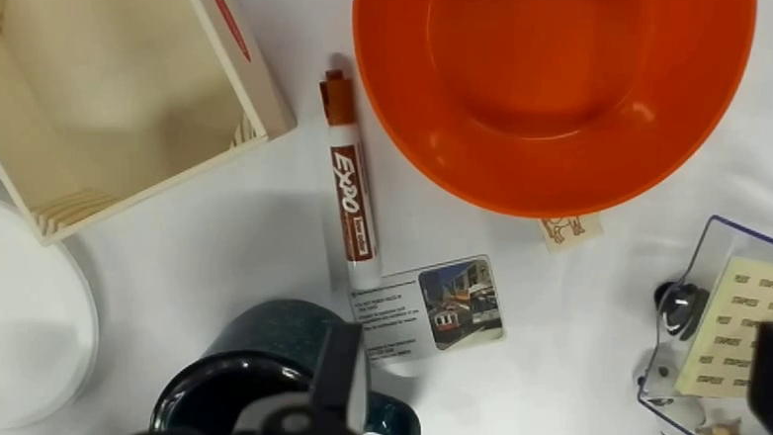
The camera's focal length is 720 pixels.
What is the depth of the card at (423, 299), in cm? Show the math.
True span ≈ 5.4 cm
Edges: (417, 269), (436, 353)
Apparent span = √((436 − 417)² + (353 − 269)²) = 86 px
Depth = focal length × true span / apparent span = 720 × 5.4 / 86 = 45.2 cm
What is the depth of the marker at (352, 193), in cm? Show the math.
True span ≈ 12.2 cm
Edges: (334, 71), (367, 288)
Apparent span = √((367 − 334)² + (288 − 71)²) = 219 px
Depth = focal length × true span / apparent span = 720 × 12.2 / 219 = 40.1 cm
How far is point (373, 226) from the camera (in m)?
0.411
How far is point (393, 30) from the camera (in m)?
0.351
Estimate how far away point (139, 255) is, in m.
0.434
